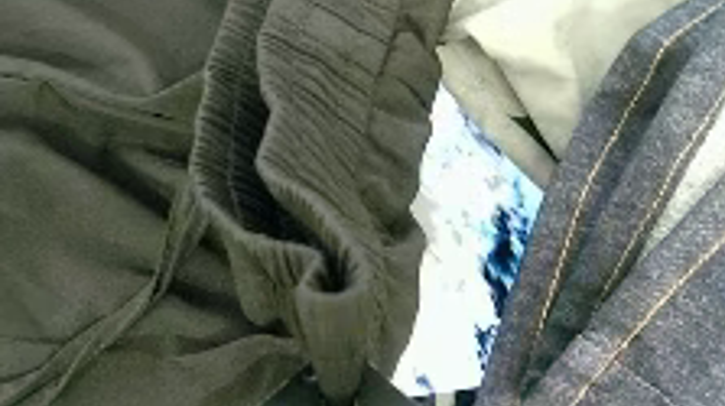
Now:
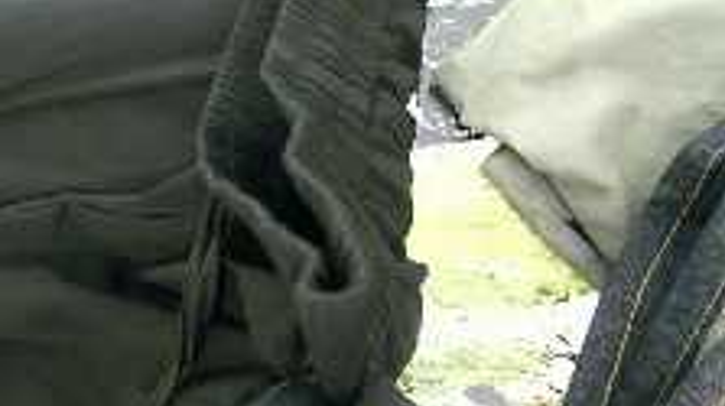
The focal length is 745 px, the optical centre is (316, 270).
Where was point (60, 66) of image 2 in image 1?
out of view
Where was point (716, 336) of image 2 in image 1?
[661, 231]
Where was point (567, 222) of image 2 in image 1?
[513, 118]
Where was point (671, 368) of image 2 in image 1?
[615, 265]
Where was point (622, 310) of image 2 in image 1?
[567, 206]
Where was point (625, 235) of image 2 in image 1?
[573, 130]
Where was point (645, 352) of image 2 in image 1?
[589, 250]
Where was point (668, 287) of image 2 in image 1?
[613, 182]
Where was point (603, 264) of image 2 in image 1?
[550, 161]
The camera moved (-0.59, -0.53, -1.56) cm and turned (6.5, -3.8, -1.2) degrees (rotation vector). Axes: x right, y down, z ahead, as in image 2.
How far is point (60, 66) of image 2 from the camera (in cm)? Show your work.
Match in image 1: out of view, so can't triangulate
Depth by eye ≈ 31.3 cm
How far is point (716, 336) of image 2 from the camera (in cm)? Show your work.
Match in image 1: (661, 231)
Lens distortion: small
Corrected for the turn = (661, 231) rotated by (-6.5, 3.8, 1.2) degrees = (723, 324)
Parallax in y = 324 - 336 = -12 px
Pixels from centre = 324 - 270 = 54 px
Depth = (focal length · move down - pixels from centre · move ahead) / parallax = (745 · (-0.53) - 54 · (-1.56)) / (-12) = (-394.85 - (-84.24)) / (-12) = -310.61 / (-12) = 25.9 cm
